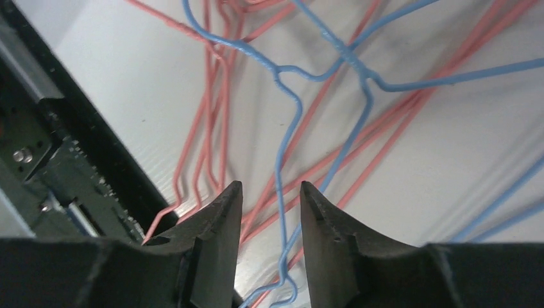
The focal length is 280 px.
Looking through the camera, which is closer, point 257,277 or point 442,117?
point 442,117

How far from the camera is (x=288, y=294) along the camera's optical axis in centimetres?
22.2

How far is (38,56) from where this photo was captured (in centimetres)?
27.0

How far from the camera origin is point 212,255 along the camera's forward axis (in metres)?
0.07

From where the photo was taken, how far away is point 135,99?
0.23 metres

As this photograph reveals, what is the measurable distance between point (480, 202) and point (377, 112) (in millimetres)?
84

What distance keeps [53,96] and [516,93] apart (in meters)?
0.36

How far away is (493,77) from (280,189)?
0.15 metres

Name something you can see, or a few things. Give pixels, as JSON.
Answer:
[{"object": "blue hanger wire", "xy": [280, 160]}]

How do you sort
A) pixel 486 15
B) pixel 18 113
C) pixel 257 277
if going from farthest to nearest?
pixel 18 113 > pixel 257 277 > pixel 486 15

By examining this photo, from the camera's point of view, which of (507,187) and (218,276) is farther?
(507,187)

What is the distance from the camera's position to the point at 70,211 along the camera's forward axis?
0.27 meters

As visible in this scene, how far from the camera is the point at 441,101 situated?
0.543 feet

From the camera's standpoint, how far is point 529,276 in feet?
0.10

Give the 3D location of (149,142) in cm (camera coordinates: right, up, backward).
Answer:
(-10.5, 1.0, -23.2)

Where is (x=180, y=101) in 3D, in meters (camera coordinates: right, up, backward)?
(-0.073, 0.041, -0.216)

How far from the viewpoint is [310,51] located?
0.596 ft

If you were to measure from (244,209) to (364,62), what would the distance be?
0.14 metres
